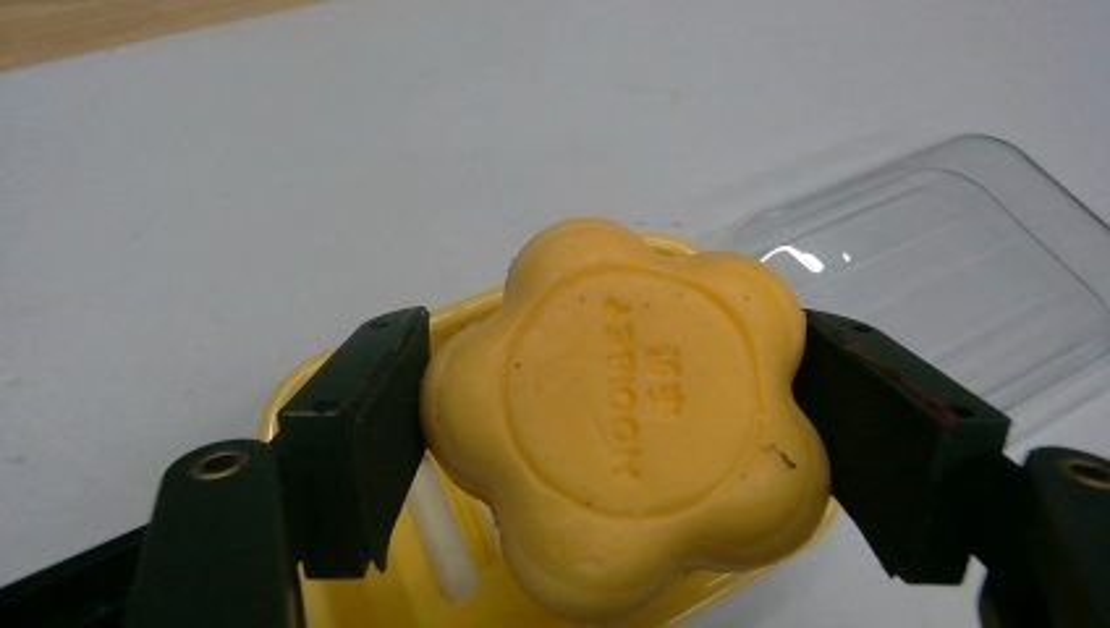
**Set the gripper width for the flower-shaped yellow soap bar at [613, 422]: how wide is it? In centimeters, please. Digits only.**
5.6

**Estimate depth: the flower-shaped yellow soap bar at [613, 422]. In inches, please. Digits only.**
2.9

